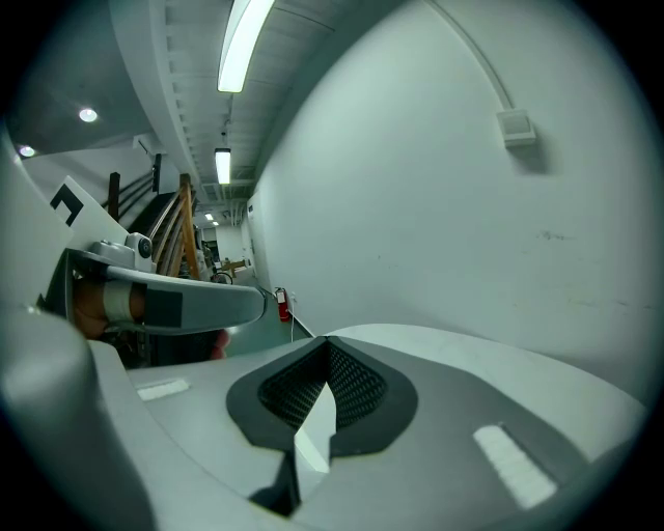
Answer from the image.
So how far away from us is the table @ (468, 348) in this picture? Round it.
roughly 32 cm
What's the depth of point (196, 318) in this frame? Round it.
roughly 7 cm
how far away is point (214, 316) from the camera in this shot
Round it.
roughly 8 cm
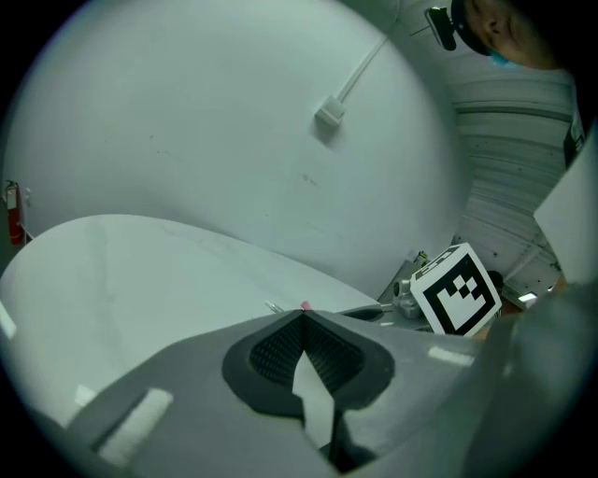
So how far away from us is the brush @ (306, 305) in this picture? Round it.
roughly 33 cm
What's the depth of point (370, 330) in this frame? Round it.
roughly 7 cm
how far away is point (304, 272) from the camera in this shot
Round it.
roughly 53 cm
